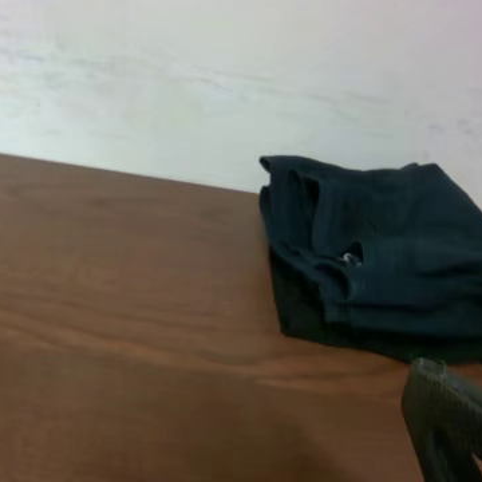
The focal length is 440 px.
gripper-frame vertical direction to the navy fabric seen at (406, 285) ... down
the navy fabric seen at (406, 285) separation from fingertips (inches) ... 11.9
